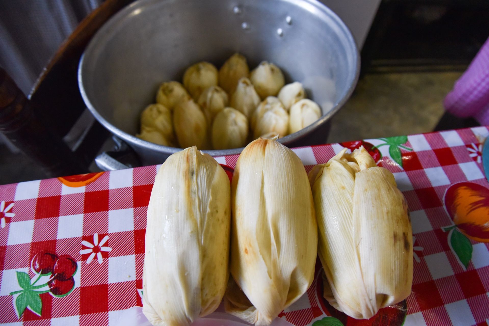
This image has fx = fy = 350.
- Looking at this photo, what's the depth of the corn husk wrapper at pixel (x=362, y=234)? No need to be exact.
- 29 cm
- I need to know: is the pot handle at pixel (x=117, y=157) nearer the camera than point (x=467, y=262) is?
- no
- How far are the pot handle at pixel (x=117, y=157) and the corn husk wrapper at pixel (x=362, y=234) from each other? No need to be exact.
- 31 cm
- Find the depth of point (x=255, y=200). No need to be exact.
- 29 cm
- I'd like the distance from the camera to point (x=126, y=207). No need to be exact.
- 37 cm
- Looking at this photo, what's the depth of point (x=52, y=209)? No need to be exact.
- 37 cm
- What's the distance between point (x=255, y=200) and point (x=467, y=262)? No need to be exact.
- 24 cm
